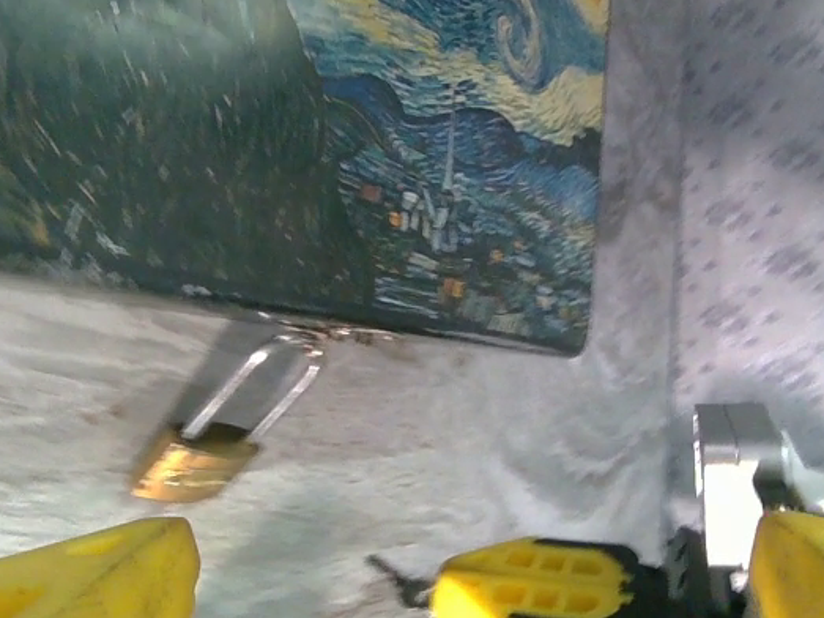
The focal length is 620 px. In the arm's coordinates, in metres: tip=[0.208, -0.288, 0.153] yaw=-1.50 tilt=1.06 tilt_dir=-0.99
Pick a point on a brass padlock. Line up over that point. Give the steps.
Brass padlock: pixel (193, 457)
Where the gripper would land: (52, 444)
Gap right in the image ≈ 0.027 m
Gap up in the image ≈ -0.005 m
Image right, in the arm's axes = (cos(yaw), sin(yaw)) = (cos(-1.50), sin(-1.50)) = (0.071, -0.997)
Image up, in the arm's axes = (-sin(yaw), cos(yaw)) = (0.997, 0.071)
Move = gap right · image right + gap up · image up = 0.027 · (0.071, -0.997) + (-0.005) · (0.997, 0.071) = (-0.003, -0.027) m
New position = tip + move = (0.208, -0.288) + (-0.003, -0.027) = (0.205, -0.315) m
Distance to move = √((-0.003)² + (-0.027)²) = 0.027 m
Lined up before moving (within 0.02 m)? 0.027 ≥ 0.02, so no
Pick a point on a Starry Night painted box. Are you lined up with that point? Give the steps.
Starry Night painted box: pixel (312, 126)
Where the gripper would land: (52, 444)
Gap right in the image ≈ 0.016 m
Gap up in the image ≈ 0.077 m
Image right, in the arm's axes = (cos(yaw), sin(yaw)) = (cos(-1.50), sin(-1.50)) = (0.071, -0.997)
Image up, in the arm's axes = (-sin(yaw), cos(yaw)) = (0.997, 0.071)
Move = gap right · image right + gap up · image up = 0.016 · (0.071, -0.997) + 0.077 · (0.997, 0.071) = (0.078, -0.010) m
New position = tip + move = (0.208, -0.288) + (0.078, -0.010) = (0.286, -0.298) m
Distance to move = √(0.078² + (-0.010)²) = 0.079 m
Lined up (within 0.02 m)? 0.079 ≥ 0.02, so no
